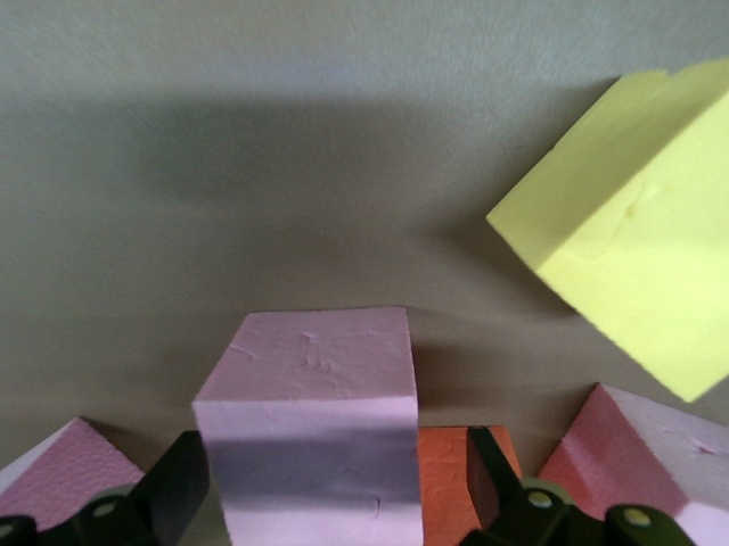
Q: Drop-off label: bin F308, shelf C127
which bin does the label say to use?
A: The label says bin F308.
Q: How far does the pink cube seen at (308, 421) lie from the point of view of this shot (centimetres)?
A: 12.4 centimeters
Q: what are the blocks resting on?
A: a plain grey-brown surface
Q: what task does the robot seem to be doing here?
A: picking up or sorting foam blocks
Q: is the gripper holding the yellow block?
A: no
